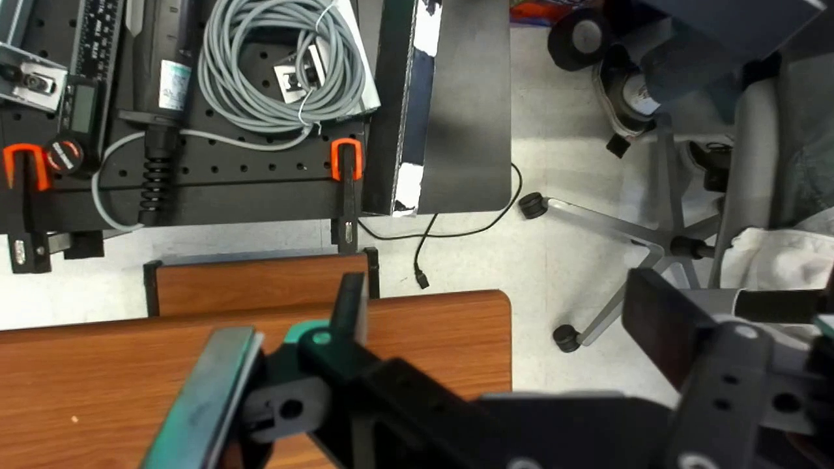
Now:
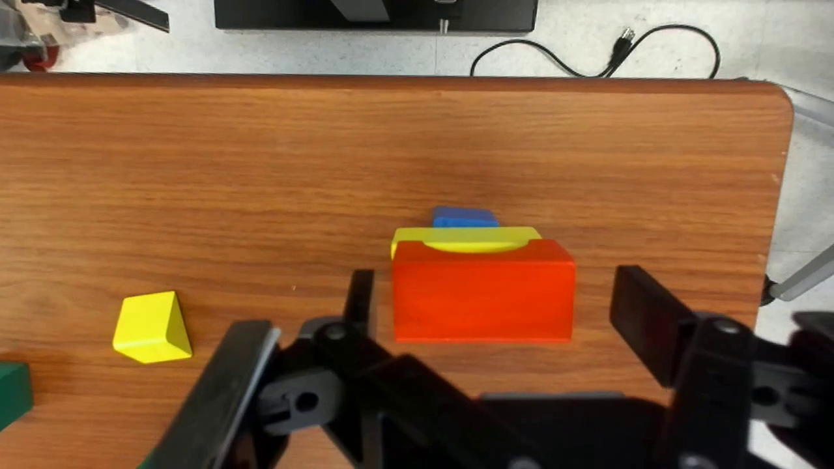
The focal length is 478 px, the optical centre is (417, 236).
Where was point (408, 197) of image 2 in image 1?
hidden
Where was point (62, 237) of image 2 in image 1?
[129, 422]
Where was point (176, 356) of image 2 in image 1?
out of view
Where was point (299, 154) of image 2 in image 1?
hidden
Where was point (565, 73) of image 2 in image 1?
hidden
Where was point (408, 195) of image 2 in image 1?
hidden
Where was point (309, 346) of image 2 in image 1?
on the gripper
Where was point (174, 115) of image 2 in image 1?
[204, 342]
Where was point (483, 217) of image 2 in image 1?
hidden
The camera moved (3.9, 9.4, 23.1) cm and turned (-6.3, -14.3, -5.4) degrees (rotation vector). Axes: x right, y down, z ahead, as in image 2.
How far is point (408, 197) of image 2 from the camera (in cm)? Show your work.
Same point in image 1: hidden, so can't triangulate
Estimated depth ≈ 24.5 cm
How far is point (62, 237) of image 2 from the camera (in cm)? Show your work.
Same point in image 1: (129, 422)
Lens distortion: small
With the camera's turn undone = (129, 422) rotated by (6.3, 14.3, 5.4) degrees = (268, 329)
Disparity in x = 268 - 62 = 206 px
Pixels from centre = 268 - 417 = -149 px
Depth = (focal length * move right - pixels from centre * move ahead) / disparity = (478 * 3.9 - (-149) * 23.1) / 206 = (1864.2 - (-3441.9)) / 206 = 5306.1 / 206 = 25.8 cm
